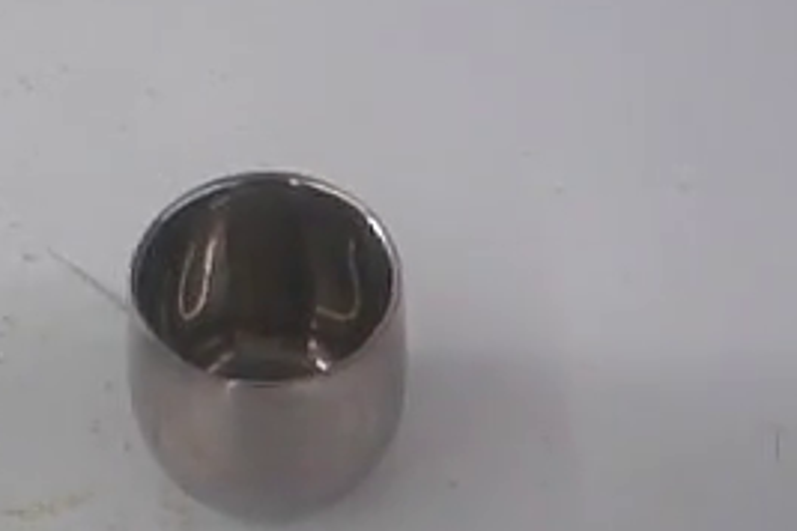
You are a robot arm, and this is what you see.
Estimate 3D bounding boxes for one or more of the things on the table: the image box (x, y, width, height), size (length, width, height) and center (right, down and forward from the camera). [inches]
- stainless steel cup: [128, 173, 278, 346]; [2.7, 2.7, 3.0]; [-1.4, 1.1, 15.5] in

